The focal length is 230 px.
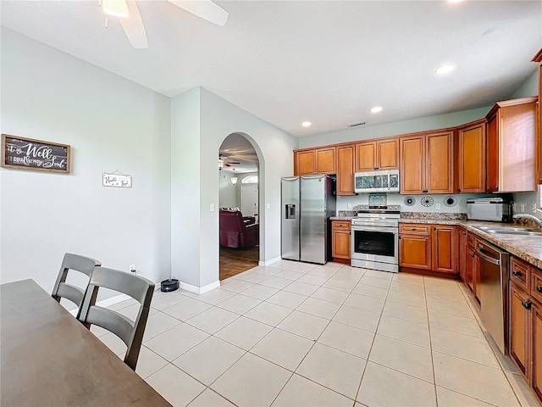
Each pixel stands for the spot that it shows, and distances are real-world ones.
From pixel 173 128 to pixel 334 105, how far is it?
2441mm

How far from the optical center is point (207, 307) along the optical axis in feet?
8.79

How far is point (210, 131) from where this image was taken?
3.21 metres

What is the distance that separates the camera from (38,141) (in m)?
2.20

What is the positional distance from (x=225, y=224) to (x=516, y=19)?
5333 mm

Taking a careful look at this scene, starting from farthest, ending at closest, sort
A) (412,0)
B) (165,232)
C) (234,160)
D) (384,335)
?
(234,160) → (165,232) → (384,335) → (412,0)

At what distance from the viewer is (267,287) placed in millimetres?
3297

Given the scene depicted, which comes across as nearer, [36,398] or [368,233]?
[36,398]

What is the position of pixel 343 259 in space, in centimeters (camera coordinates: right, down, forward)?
(139, 108, 451)

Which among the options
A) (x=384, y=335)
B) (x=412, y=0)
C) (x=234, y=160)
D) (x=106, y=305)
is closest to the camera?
(x=412, y=0)

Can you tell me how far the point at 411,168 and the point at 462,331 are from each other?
271 cm

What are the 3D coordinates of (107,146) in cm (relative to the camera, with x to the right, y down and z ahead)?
(-188, -66, 269)

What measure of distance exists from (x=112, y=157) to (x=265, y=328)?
8.35 feet

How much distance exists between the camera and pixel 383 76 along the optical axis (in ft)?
9.25

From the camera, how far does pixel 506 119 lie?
8.76ft

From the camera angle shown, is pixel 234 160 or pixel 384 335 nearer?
pixel 384 335

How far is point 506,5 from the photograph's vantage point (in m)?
1.80

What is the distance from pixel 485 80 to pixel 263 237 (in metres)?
3.82

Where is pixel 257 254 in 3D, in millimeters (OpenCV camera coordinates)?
(-301, 1174, 5375)

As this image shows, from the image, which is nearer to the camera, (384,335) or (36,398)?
(36,398)

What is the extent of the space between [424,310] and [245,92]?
3.45 m

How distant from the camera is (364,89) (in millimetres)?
3135

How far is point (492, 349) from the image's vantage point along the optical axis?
1.91 meters
